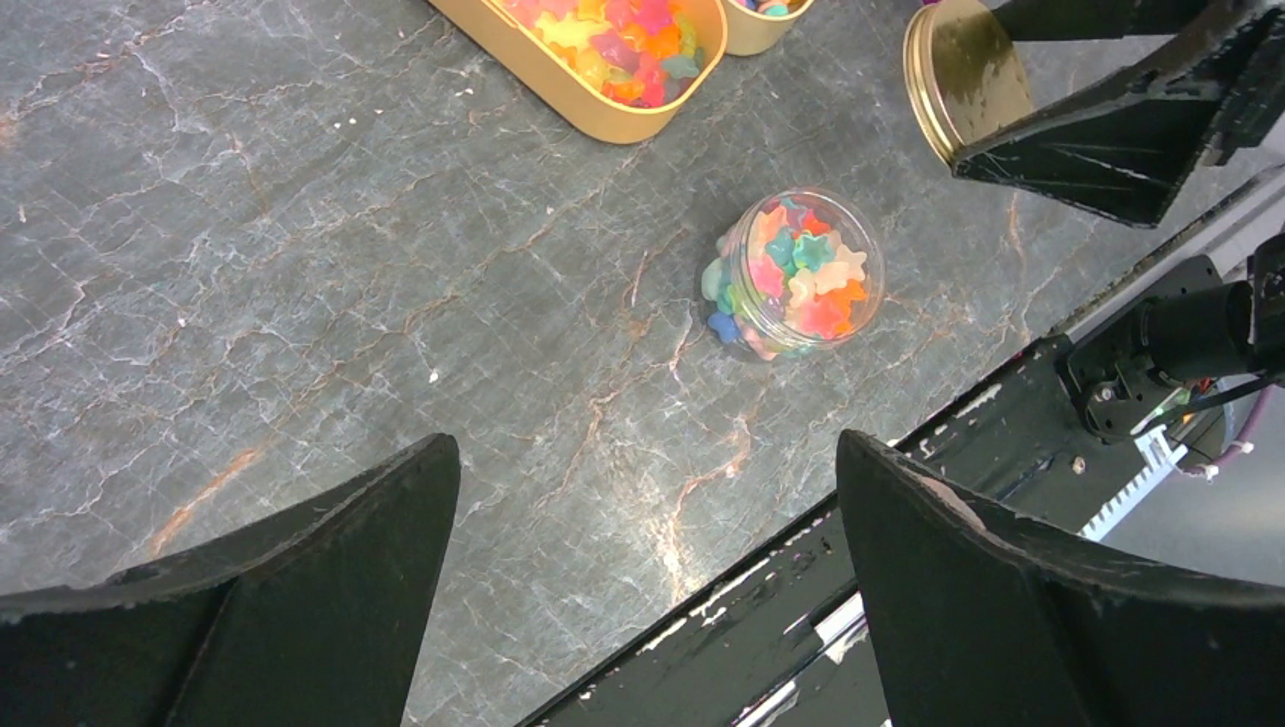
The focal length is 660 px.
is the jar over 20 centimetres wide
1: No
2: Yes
1
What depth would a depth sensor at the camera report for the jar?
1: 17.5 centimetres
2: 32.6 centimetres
2
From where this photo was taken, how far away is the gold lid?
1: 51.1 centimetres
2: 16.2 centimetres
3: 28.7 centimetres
3
